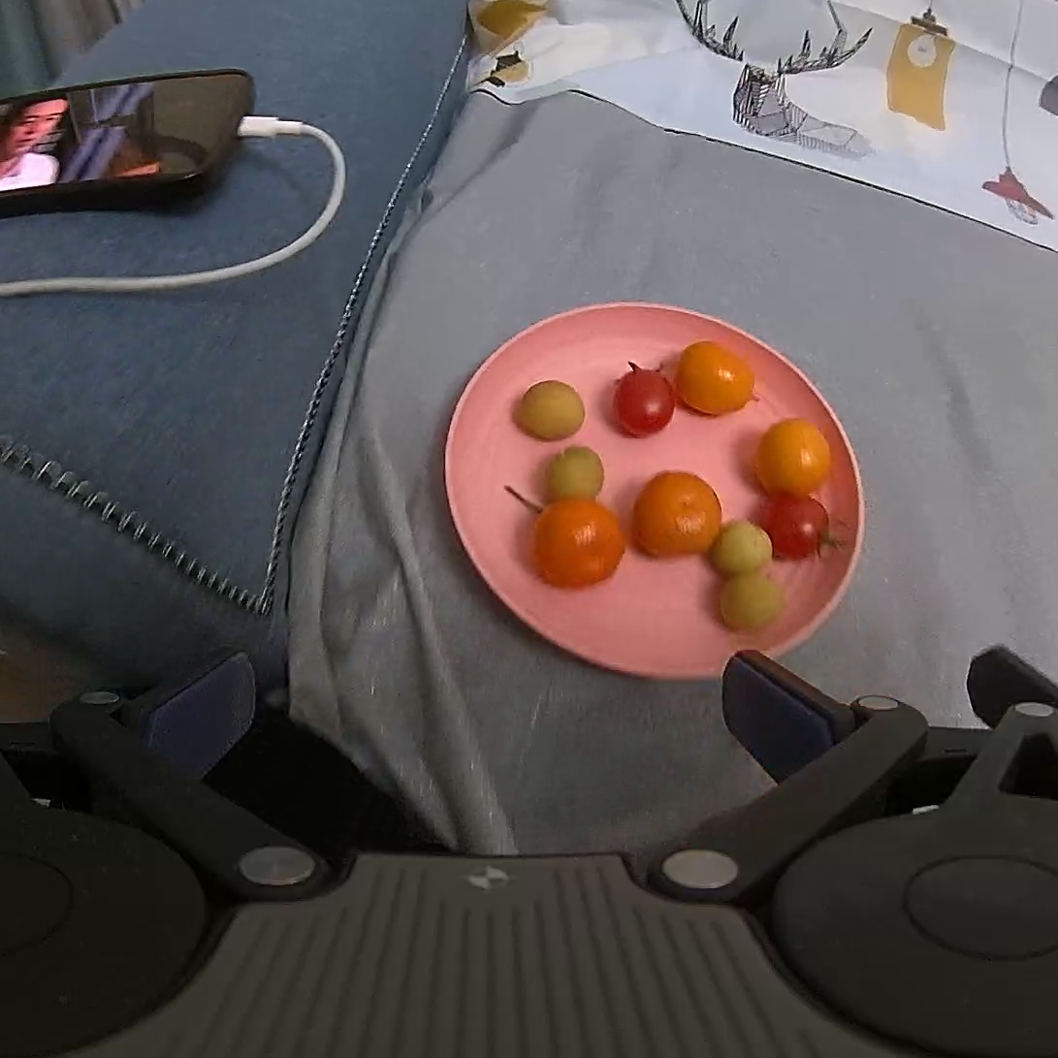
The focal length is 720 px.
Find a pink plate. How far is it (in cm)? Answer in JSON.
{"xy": [649, 623], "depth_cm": 30.2}
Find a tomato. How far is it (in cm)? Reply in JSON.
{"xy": [644, 396], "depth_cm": 33.8}
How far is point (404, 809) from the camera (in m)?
0.266
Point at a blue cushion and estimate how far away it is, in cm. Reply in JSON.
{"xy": [78, 474], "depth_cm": 18.8}
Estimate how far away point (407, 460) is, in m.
0.319
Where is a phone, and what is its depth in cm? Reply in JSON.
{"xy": [132, 142], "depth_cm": 22.2}
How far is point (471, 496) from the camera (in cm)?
31.8
